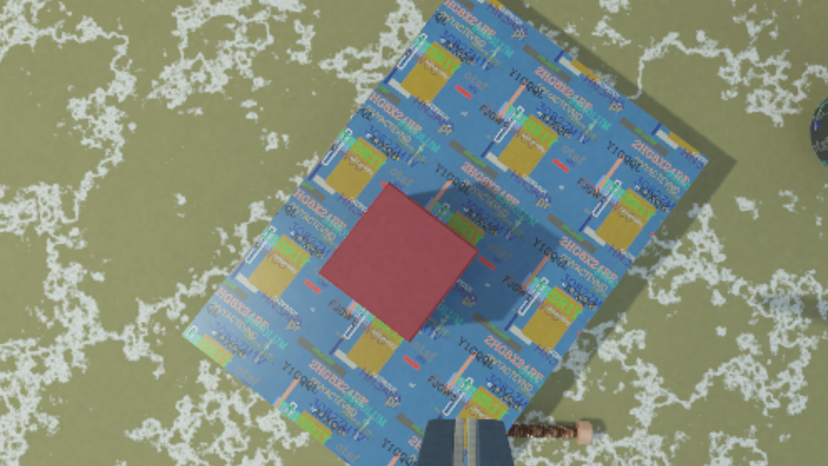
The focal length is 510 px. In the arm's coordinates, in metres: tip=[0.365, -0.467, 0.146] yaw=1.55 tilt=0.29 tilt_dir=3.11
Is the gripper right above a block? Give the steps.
Block: pixel (399, 261)
Going straight down, the gripper lands at: (467, 337)
Gap right in the picture ≈ -0.030 m
Gap up in the picture ≈ 0.039 m
Picture right, in the arm's axes = (cos(yaw), sin(yaw)) = (cos(1.55), sin(1.55)) = (0.021, 1.000)
Picture up, in the arm's axes = (-sin(yaw), cos(yaw)) = (-1.000, 0.021)
Move = gap right * picture right + gap up * picture up = -0.030 * (0.021, 1.000) + 0.039 * (-1.000, 0.021) = (-0.040, -0.029) m
New position = tip + move = (0.365, -0.467) + (-0.040, -0.029) = (0.325, -0.496) m
Length of the move = sqrt((-0.040)^2 + (-0.029)^2) = 0.049 m
Lined up (within 0.02 m)? 0.049 >= 0.02, so no
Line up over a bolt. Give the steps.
Bolt: pixel (555, 431)
Going straight down, the gripper lands at: (467, 337)
Gap right in the picture ≈ 0.050 m
Gap up in the picture ≈ -0.057 m
Picture right, in the arm's axes = (cos(yaw), sin(yaw)) = (cos(1.55), sin(1.55)) = (0.021, 1.000)
Picture up, in the arm's axes = (-sin(yaw), cos(yaw)) = (-1.000, 0.021)
Move = gap right * picture right + gap up * picture up = 0.050 * (0.021, 1.000) + (-0.057) * (-1.000, 0.021) = (0.058, 0.049) m
New position = tip + move = (0.365, -0.467) + (0.058, 0.049) = (0.423, -0.418) m
Length of the move = sqrt(0.058^2 + 0.049^2) = 0.076 m
Lined up already (within 0.02 m)? 0.076 >= 0.02, so no
